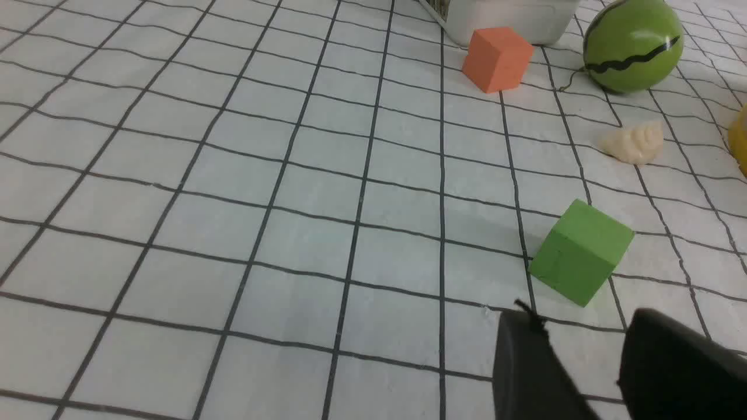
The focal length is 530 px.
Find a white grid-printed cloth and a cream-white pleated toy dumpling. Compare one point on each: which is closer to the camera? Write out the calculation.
White grid-printed cloth: at (283, 205), depth ≈ 29.2 cm
Cream-white pleated toy dumpling: at (634, 144), depth ≈ 38.2 cm
Depths: 29.2 < 38.2
Closer to the camera: white grid-printed cloth
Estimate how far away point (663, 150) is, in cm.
41.0
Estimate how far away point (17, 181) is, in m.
0.268
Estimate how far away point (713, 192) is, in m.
0.382
